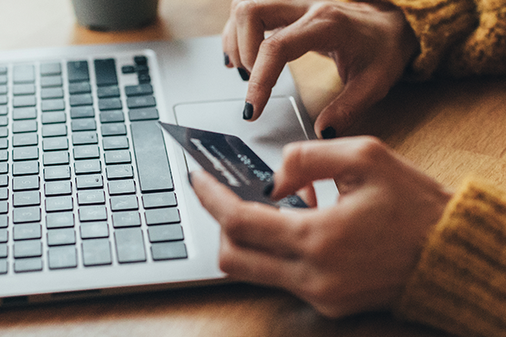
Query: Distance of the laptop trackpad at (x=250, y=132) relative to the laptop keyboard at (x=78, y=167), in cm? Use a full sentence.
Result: Taking depth into account, the laptop keyboard at (x=78, y=167) and the laptop trackpad at (x=250, y=132) are 10.5 cm apart.
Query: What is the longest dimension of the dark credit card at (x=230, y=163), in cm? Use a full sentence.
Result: The maximum extent of the dark credit card at (x=230, y=163) is roughly 9.1 cm.
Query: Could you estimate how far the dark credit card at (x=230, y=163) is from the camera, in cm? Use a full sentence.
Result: By my estimate, the dark credit card at (x=230, y=163) is 46.6 cm from the camera.
